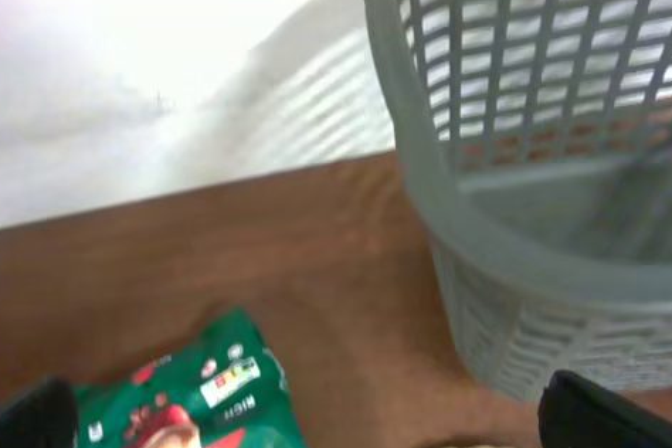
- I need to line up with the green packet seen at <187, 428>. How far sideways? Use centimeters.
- Left: 9.9 cm
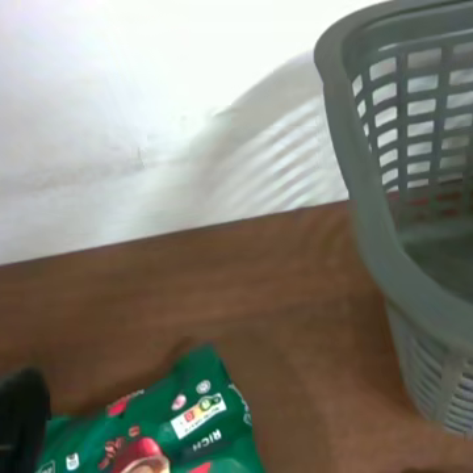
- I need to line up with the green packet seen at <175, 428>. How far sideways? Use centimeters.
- Left: 8.3 cm
